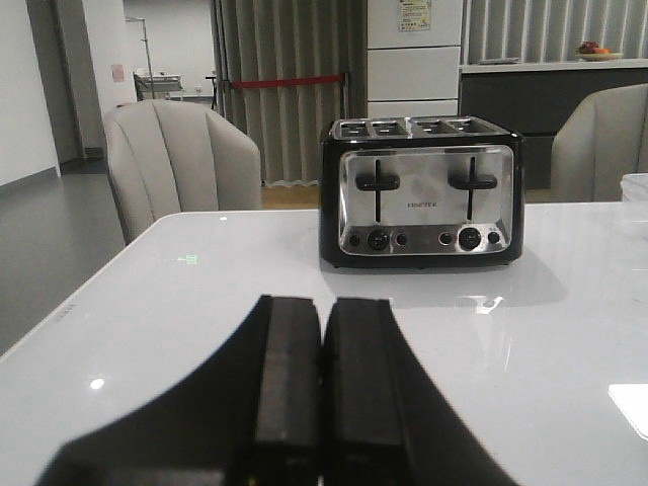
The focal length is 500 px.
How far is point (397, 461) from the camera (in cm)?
6.8
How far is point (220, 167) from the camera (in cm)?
164.1
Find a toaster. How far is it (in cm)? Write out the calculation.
Pixel: (421, 190)
Edges: (320, 192), (522, 192)
Size in the image = 522 - 320 = 202 px
Real size ~ 24.9 cm
Depth = focal length * real size / size in the image = 500 * 24.9 / 202 = 61.6 cm
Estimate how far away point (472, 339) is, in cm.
48.3
